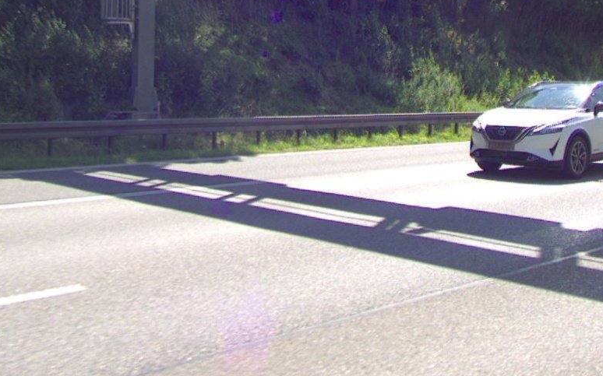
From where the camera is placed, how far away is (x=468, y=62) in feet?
112

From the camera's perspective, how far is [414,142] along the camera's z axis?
20.7 m

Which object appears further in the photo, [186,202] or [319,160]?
[319,160]

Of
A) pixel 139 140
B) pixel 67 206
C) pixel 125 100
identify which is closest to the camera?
pixel 67 206

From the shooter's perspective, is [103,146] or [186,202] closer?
[186,202]

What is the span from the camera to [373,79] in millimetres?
27393

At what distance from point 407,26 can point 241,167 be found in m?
21.0

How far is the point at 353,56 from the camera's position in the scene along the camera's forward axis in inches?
1148

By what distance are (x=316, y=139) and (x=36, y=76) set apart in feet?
23.4

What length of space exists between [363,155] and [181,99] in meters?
6.72

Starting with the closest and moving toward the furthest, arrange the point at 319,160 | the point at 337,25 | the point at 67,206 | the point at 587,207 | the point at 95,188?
the point at 67,206, the point at 587,207, the point at 95,188, the point at 319,160, the point at 337,25

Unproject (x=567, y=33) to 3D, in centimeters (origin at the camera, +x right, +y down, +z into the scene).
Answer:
(1501, -843, 4416)

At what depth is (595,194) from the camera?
11.1m

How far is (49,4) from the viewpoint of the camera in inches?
823

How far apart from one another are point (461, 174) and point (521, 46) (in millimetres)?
28813

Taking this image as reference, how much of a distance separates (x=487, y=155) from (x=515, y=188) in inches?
92.0

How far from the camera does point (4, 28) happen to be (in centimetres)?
1892

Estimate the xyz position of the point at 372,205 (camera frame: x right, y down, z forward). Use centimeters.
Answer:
(86, 20, 978)

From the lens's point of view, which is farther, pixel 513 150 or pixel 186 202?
pixel 513 150

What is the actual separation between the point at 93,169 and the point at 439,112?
652 inches

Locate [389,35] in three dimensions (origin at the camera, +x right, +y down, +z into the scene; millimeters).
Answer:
(3549, -5973, 31274)

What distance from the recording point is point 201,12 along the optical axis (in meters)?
25.8

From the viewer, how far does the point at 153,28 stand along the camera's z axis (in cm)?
1953
